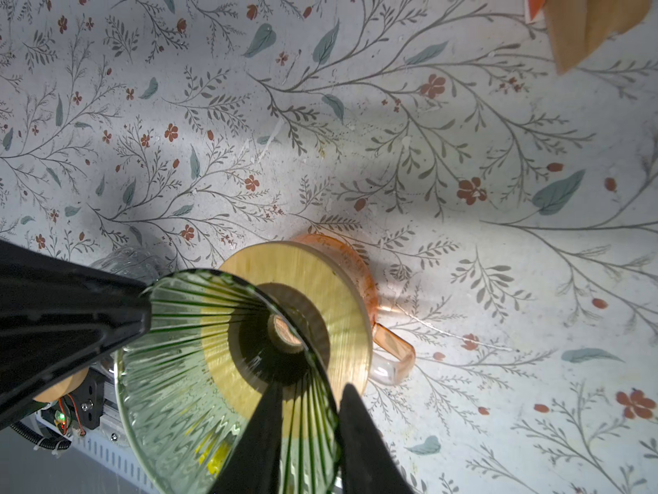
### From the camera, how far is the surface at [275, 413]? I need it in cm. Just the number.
7.9

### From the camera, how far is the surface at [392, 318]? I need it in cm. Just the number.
23.0

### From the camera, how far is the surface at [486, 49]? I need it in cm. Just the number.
19.3

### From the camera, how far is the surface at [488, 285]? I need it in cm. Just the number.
20.9

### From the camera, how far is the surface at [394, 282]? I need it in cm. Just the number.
22.6

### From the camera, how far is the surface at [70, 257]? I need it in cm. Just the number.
32.9

